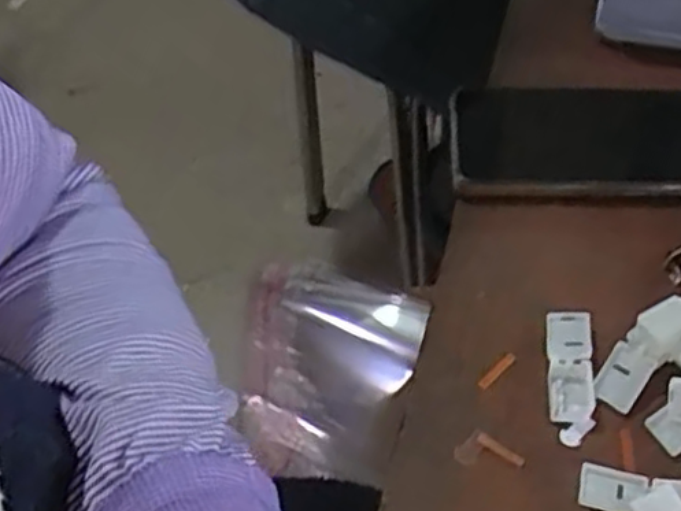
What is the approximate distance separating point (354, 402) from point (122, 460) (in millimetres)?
652

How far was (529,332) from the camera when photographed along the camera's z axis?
1.291ft

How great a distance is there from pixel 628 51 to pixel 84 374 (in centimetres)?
40.0

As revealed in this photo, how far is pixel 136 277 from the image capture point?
1.168 feet

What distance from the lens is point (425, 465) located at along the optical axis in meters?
0.351

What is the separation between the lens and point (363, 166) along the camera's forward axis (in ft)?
5.794

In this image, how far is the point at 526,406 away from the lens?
369mm

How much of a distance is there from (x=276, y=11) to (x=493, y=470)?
2.490 feet

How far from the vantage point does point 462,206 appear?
454mm

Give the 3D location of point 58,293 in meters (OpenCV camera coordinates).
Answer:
(-0.100, 0.016, 0.340)

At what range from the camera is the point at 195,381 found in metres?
0.312

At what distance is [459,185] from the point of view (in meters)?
0.457

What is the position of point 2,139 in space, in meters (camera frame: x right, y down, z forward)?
(-0.120, -0.039, 0.354)

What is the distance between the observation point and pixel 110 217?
386 mm

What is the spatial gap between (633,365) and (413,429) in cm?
10.2

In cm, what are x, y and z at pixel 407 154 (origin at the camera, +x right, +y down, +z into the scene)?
(9.2, -12.8, 117.2)

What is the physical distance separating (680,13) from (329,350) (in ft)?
1.682
